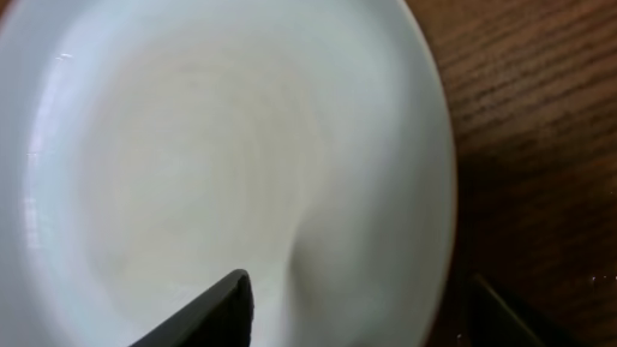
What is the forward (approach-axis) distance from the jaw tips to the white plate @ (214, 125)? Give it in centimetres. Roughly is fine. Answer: About 6 cm, forward only.
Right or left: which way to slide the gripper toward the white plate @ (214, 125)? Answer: Left, as far as I can tell.
